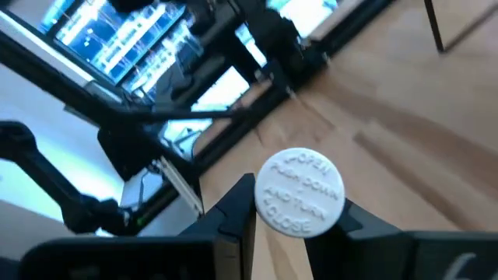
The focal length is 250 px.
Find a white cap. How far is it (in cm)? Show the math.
Pixel: (299, 197)
Edges: (255, 192), (344, 192)
Size in pixels = 344 - 255 = 89 px
Physical size ≈ 2.3 cm
Distance = focal length * physical size / size in pixels = 250 * 2.3 / 89 = 6.5 cm
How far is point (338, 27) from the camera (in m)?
0.602
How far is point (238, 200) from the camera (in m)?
0.078
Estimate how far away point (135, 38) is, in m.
3.129
